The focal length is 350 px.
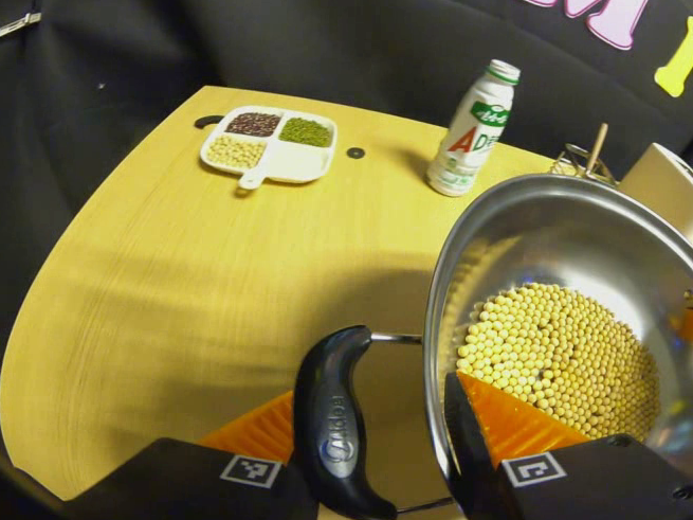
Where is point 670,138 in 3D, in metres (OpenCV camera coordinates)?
(0.890, -0.357, 0.551)

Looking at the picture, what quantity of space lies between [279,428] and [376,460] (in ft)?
0.482

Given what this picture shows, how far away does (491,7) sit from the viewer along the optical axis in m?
0.403

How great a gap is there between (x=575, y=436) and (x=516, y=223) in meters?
0.149

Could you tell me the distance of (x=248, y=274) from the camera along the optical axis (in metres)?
0.284

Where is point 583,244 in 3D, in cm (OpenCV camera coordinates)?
(17.1, -0.9, 20.3)

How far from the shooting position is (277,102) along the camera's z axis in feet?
1.652

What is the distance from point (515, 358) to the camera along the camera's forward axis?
17.6 centimetres

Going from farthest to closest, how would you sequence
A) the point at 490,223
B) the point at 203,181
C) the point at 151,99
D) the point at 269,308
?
the point at 151,99 → the point at 203,181 → the point at 269,308 → the point at 490,223

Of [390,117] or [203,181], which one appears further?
[390,117]

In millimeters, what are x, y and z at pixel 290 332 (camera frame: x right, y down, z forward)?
(-45, 64, 259)

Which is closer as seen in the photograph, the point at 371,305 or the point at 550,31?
the point at 371,305

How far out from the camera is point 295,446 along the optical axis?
8.4 centimetres

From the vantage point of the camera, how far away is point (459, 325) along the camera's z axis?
0.586 ft

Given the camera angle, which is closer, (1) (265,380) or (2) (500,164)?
(1) (265,380)

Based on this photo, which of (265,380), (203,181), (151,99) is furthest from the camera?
(151,99)

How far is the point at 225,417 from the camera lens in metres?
0.200

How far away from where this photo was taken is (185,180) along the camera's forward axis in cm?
33.4

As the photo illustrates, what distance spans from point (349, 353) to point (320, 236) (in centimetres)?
22.8

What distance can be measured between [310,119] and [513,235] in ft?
1.208

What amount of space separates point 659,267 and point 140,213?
0.466m

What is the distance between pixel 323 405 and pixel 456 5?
0.662m

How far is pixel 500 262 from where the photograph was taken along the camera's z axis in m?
0.198
